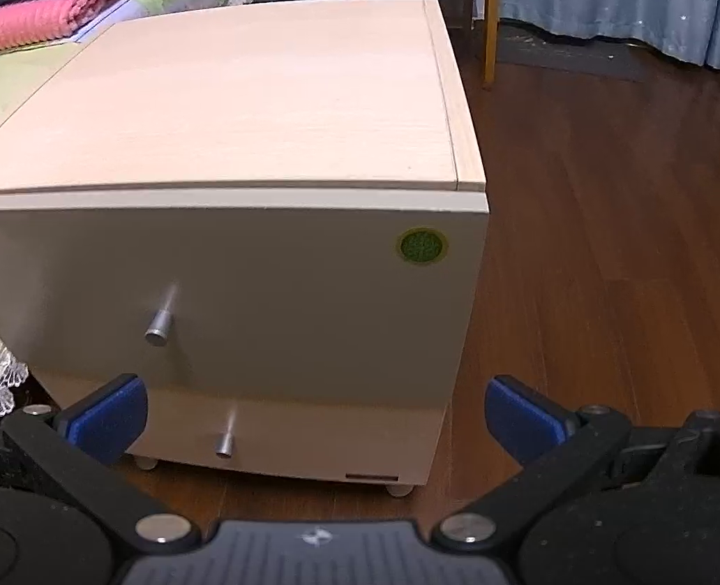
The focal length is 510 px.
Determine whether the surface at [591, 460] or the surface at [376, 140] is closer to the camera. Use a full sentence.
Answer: Of the surface at [591, 460] and the surface at [376, 140], the one in front from the camera's view is the surface at [591, 460].
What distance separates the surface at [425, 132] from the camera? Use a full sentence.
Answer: Seen from the camera, the surface at [425, 132] lies at a depth of 291mm.
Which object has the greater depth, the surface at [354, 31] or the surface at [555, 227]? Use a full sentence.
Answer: Comparing how far the surface at [354, 31] and the surface at [555, 227] are from the camera, the farther is the surface at [555, 227].
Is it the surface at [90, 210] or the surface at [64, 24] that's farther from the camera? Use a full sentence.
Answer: Of the two, the surface at [90, 210] and the surface at [64, 24], the farther is the surface at [64, 24].
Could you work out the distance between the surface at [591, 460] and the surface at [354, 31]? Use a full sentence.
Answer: A straight line from the surface at [591, 460] to the surface at [354, 31] would be 427mm long.
